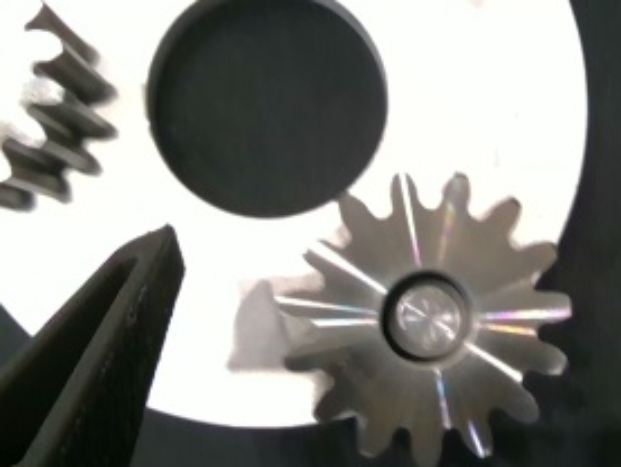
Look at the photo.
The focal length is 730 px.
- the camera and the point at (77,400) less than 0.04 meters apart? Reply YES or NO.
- NO
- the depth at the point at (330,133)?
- 0.164 meters
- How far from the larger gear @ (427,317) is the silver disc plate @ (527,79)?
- 0.069 meters
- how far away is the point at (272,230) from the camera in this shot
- 0.156 meters
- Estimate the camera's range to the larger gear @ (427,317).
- 0.120 meters
